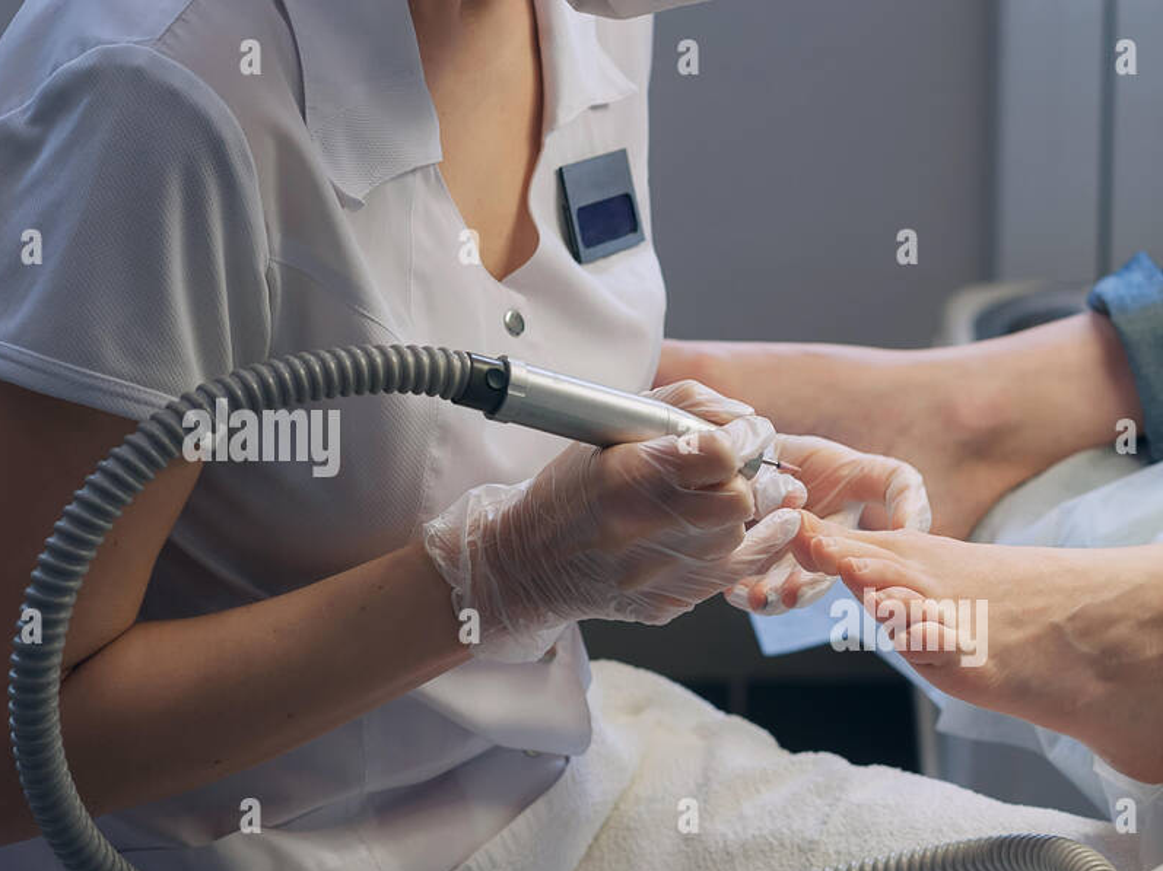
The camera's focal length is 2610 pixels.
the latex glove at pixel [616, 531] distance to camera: 1.11 metres
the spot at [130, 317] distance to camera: 1.07 metres
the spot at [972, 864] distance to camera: 1.26 metres
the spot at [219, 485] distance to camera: 1.15 metres
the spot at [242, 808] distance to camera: 1.20 metres
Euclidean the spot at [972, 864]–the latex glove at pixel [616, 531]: 0.26 metres
